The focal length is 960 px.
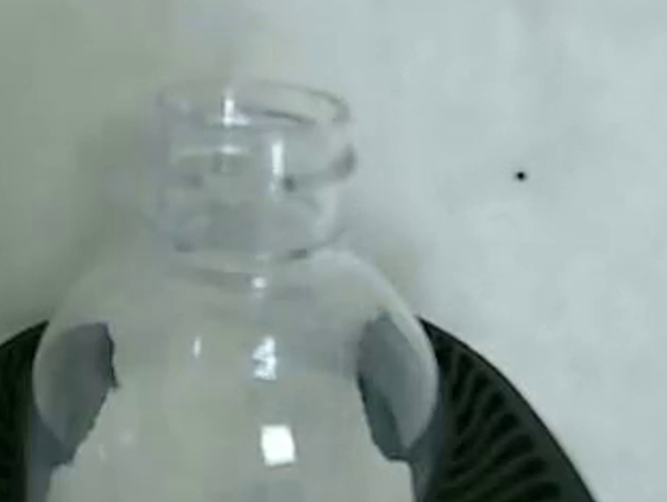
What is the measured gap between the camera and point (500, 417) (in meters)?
0.111

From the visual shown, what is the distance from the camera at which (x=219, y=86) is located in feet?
0.370

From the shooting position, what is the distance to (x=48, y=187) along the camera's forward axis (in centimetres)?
11.8

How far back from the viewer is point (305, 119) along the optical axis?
0.375 feet

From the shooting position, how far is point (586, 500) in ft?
0.325

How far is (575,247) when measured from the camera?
12.3 centimetres

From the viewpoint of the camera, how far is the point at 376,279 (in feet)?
0.407

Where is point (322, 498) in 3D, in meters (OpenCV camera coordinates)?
(-0.002, 0.034, 0.132)

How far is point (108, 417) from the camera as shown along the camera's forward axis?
0.406 ft

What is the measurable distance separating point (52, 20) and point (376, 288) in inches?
2.02

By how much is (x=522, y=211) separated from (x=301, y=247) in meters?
0.028

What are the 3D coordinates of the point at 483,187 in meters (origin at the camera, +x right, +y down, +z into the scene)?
(0.018, -0.008, 0.120)

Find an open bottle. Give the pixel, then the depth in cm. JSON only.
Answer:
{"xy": [239, 391], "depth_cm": 12.4}

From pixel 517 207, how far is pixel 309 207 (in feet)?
0.084
